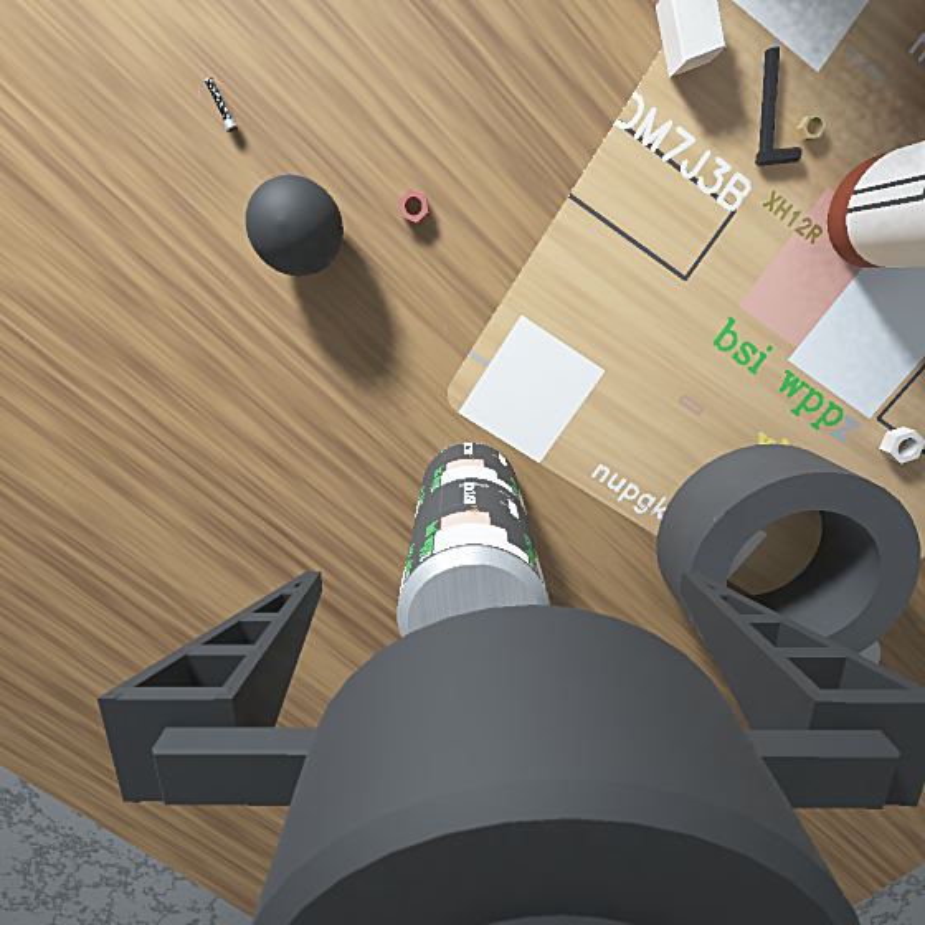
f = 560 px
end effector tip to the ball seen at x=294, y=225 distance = 0.174 metres.
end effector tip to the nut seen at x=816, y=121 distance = 0.263 metres.
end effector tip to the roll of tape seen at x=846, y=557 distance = 0.244 metres.
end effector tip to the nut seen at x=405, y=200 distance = 0.193 metres.
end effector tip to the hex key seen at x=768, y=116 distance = 0.249 metres.
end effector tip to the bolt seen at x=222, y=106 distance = 0.249 metres.
